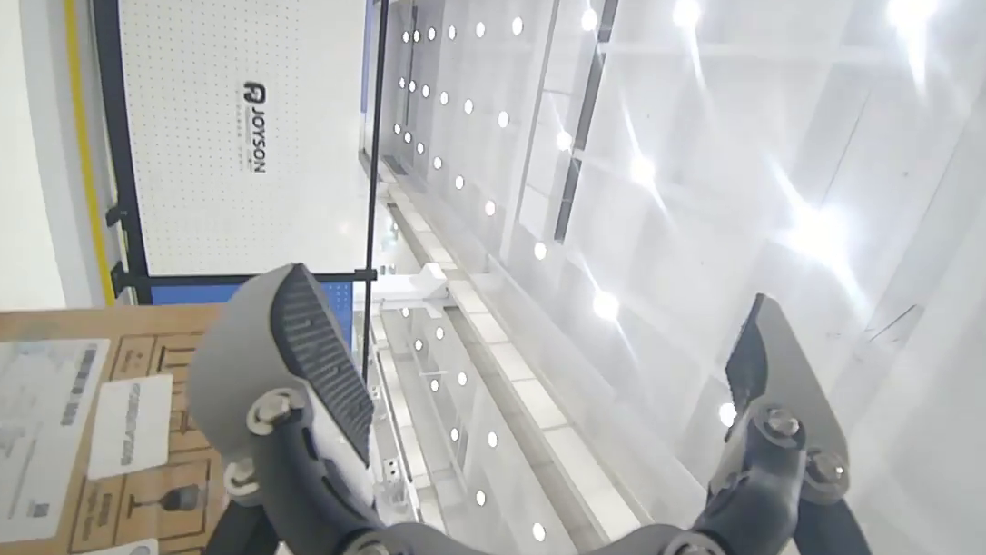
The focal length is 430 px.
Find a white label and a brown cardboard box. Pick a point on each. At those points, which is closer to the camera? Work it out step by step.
White label: pixel (131, 424), depth ≈ 18.8 cm
Brown cardboard box: pixel (151, 341), depth ≈ 21.9 cm
Compare the depths: 18.8 < 21.9
Closer: white label
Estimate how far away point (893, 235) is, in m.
3.07
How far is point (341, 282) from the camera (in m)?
2.45
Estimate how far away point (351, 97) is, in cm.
206.9
